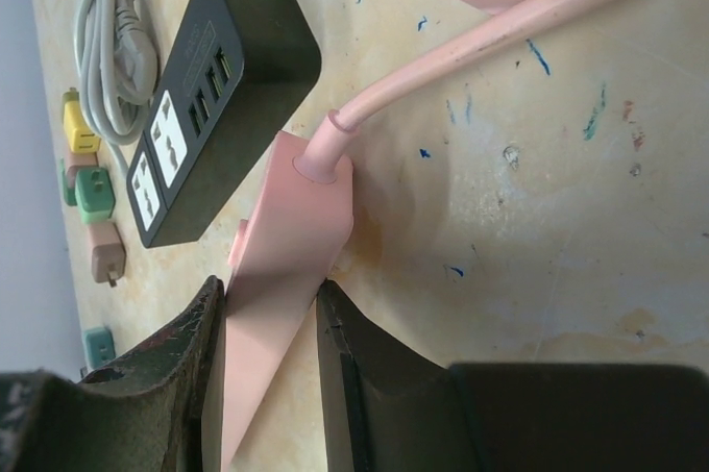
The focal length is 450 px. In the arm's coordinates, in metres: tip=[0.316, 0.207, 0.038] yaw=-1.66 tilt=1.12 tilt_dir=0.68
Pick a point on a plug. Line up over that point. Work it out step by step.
Plug: pixel (103, 240)
Going straight down, the gripper lands at: (281, 287)
Offset right in the image ≈ -0.313 m
Offset up in the image ≈ -0.038 m (measured parallel to the ground, though from here the point appears above the landing spot)
Image right, in the arm's axes = (cos(yaw), sin(yaw)) = (cos(-1.66), sin(-1.66)) = (-0.089, -0.996)
Image up, in the arm's axes = (-sin(yaw), cos(yaw)) = (0.996, -0.089)
Move = offset right × image right + offset up × image up = -0.313 × (-0.089, -0.996) + (-0.038) × (0.996, -0.089) = (-0.010, 0.315) m
New position = tip + move = (0.316, 0.207) + (-0.010, 0.315) = (0.306, 0.522) m
Length of the move = √((-0.010)² + 0.315²) = 0.315 m
Lined up before the move (within 0.02 m)? 0.315 ≥ 0.02, so no
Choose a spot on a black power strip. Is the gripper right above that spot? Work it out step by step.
Black power strip: pixel (242, 70)
Going straight down, the gripper lands at: (281, 287)
Offset right in the image ≈ -0.013 m
Offset up in the image ≈ 0.070 m
Image right, in the arm's axes = (cos(yaw), sin(yaw)) = (cos(-1.66), sin(-1.66)) = (-0.089, -0.996)
Image up, in the arm's axes = (-sin(yaw), cos(yaw)) = (0.996, -0.089)
Move = offset right × image right + offset up × image up = -0.013 × (-0.089, -0.996) + 0.070 × (0.996, -0.089) = (0.071, 0.007) m
New position = tip + move = (0.316, 0.207) + (0.071, 0.007) = (0.387, 0.214) m
Length of the move = √(0.071² + 0.007²) = 0.071 m
Lined up (within 0.02 m)? 0.071 ≥ 0.02, so no
